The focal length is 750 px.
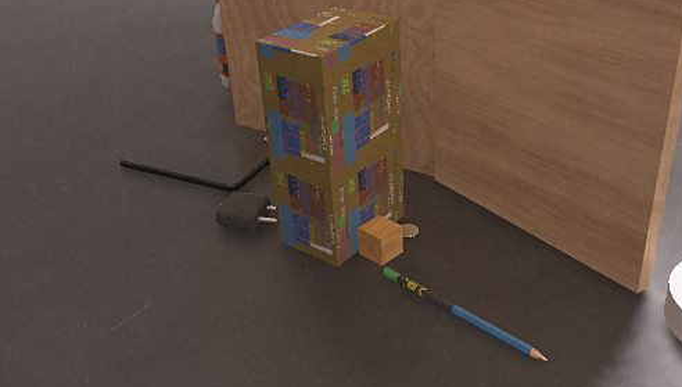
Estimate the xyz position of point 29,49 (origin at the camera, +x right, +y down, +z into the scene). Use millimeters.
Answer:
(-486, -225, 1146)

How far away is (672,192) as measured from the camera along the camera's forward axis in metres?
0.679

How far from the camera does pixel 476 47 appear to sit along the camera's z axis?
60.8 cm

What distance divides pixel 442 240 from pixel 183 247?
0.223 m

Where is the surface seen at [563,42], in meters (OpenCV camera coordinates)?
(0.155, -0.105, 0.534)

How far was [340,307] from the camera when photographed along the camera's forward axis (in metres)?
0.567

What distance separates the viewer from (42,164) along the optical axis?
80.3cm

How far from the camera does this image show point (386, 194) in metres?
0.636

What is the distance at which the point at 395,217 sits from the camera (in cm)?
66.0

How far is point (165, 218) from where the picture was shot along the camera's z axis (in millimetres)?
692

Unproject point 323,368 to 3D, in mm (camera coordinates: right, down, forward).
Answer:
(-12, 119, 513)

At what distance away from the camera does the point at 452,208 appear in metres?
0.677

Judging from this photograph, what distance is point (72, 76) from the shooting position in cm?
102.8
